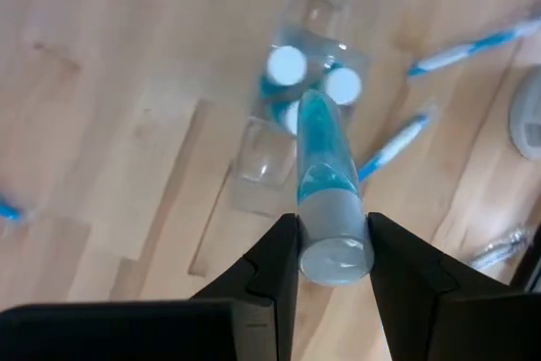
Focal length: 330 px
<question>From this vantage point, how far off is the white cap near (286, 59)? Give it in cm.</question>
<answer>19.6 cm</answer>
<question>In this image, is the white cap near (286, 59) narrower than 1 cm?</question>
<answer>no</answer>
